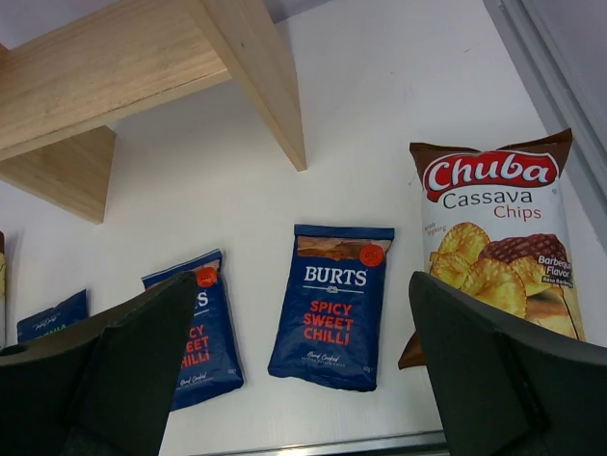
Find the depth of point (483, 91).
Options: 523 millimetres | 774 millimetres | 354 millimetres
523 millimetres
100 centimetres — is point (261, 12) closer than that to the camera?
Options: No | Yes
Yes
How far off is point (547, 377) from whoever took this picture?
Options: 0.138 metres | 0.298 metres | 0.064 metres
0.064 metres
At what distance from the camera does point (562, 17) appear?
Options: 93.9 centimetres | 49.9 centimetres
49.9 centimetres
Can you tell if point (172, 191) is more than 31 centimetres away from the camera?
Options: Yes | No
Yes
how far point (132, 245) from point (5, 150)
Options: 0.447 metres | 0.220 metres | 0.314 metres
0.220 metres
